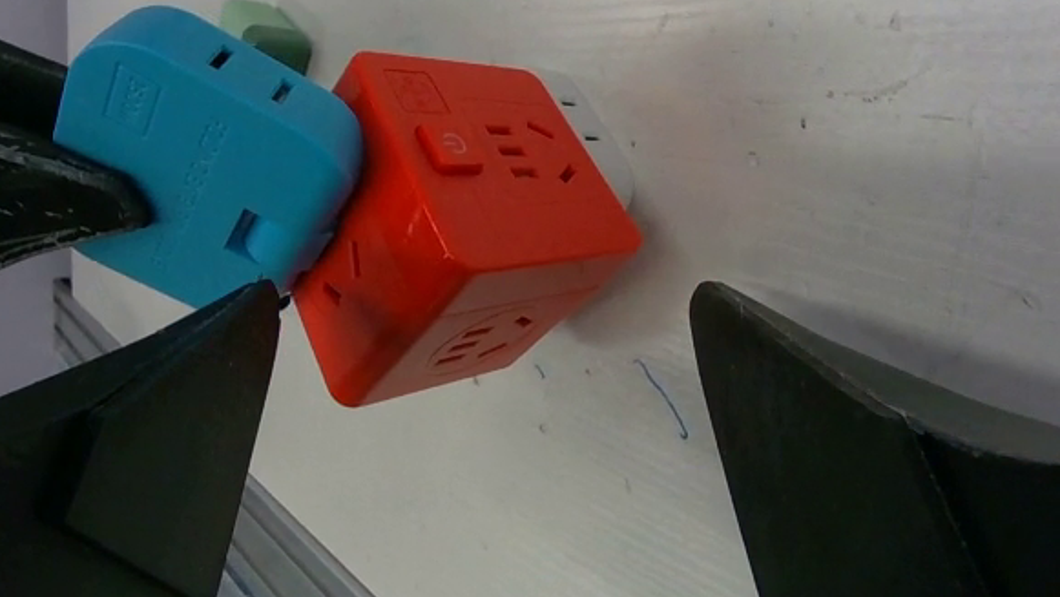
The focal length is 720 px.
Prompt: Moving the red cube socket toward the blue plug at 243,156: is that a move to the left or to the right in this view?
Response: Left

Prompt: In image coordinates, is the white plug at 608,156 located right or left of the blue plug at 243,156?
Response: Right

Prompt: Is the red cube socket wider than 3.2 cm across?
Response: Yes

